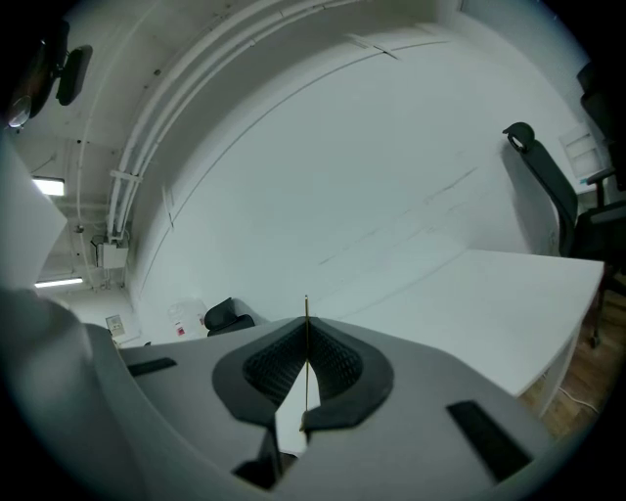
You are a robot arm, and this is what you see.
depth of the point at x=379, y=261
I need it in mm. Number only. -> 663
What's the camera depth reading for the point at x=405, y=327 in mm? Number only. -> 618
What's the z-distance of the point at x=370, y=218 from the camera in mm? Number only. -> 670
